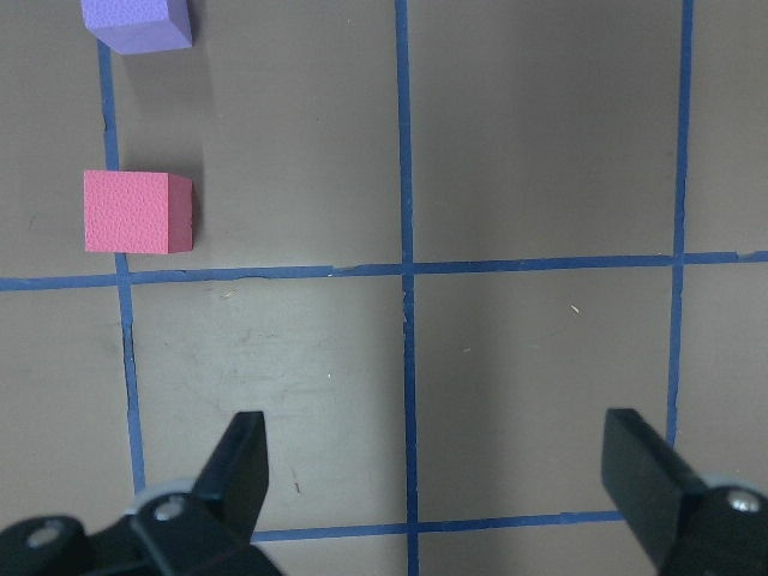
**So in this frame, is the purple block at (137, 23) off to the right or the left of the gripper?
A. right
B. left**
B

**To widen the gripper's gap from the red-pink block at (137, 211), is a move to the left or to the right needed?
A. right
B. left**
A

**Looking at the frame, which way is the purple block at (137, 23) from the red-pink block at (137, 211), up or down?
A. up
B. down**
A

